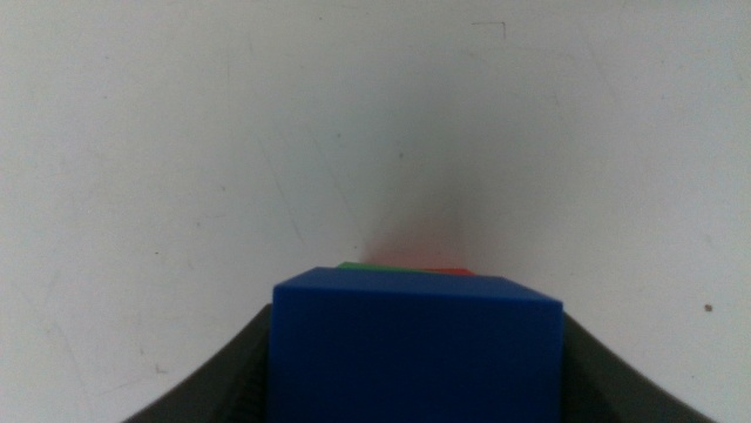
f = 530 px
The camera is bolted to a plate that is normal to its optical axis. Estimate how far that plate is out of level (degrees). 3 deg
